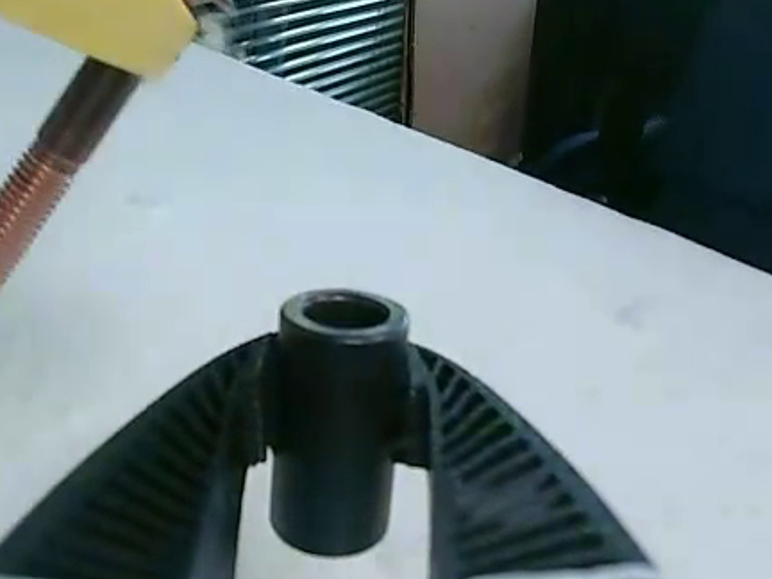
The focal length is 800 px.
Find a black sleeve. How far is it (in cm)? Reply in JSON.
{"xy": [338, 422], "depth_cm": 12.4}
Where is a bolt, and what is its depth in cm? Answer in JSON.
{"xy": [77, 145], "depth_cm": 15.0}
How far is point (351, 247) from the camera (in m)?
0.411
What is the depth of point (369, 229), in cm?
42.9
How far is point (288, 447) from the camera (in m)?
0.128
